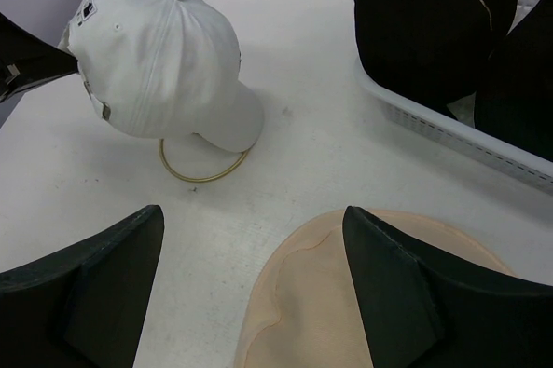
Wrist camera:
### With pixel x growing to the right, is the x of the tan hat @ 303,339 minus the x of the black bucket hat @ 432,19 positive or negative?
negative

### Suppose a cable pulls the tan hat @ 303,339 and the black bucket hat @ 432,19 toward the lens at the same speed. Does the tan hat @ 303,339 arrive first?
yes

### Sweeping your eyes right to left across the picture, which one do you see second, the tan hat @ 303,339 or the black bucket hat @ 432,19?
the tan hat

